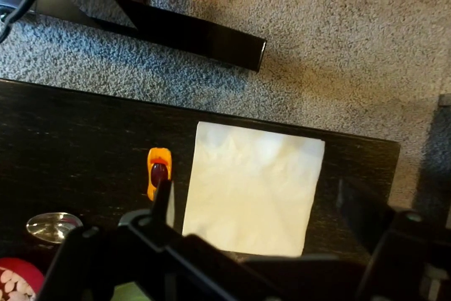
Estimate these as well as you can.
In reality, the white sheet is 16.5 cm wide.
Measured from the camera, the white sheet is 40.4 cm away.
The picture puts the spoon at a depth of 39.4 cm.
